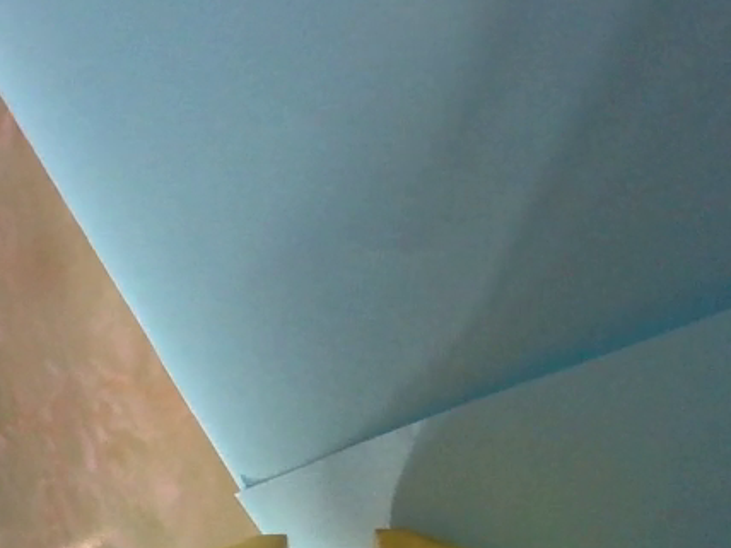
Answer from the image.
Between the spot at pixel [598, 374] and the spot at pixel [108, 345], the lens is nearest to the spot at pixel [598, 374].
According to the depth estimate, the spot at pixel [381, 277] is 87 millimeters from the camera.
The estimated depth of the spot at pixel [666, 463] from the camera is 69 millimeters.
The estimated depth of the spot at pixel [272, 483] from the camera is 117 millimeters.
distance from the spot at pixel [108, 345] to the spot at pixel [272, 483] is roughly 56 millimeters
